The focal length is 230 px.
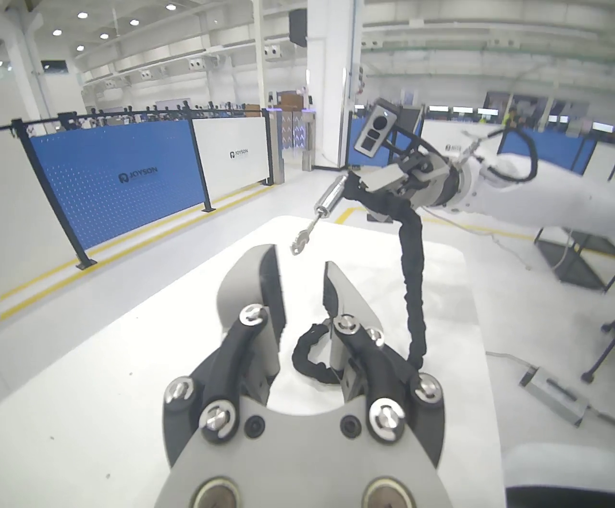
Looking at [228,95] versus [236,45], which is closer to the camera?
[236,45]

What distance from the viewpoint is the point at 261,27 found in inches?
136.37

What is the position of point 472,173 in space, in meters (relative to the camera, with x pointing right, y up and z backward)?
(0.226, 0.117, -0.294)

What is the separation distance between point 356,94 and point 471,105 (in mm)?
1800

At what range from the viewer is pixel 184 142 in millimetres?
2308

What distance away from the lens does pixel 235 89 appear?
15.153ft

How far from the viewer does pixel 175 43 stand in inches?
167.99

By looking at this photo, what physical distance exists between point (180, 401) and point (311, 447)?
0.134ft

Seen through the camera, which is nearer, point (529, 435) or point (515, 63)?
point (529, 435)

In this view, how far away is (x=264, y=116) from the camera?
313.7 cm

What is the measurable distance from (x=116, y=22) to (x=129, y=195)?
494.3 cm

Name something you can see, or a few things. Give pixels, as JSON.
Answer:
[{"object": "key", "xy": [302, 240]}]

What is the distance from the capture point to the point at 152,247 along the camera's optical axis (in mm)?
2076

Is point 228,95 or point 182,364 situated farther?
point 228,95

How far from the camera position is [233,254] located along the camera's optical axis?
0.58 m

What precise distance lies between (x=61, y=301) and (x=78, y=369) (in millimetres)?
1763

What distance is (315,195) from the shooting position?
317.2 cm

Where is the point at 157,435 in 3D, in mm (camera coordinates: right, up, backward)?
(-166, -198, -249)
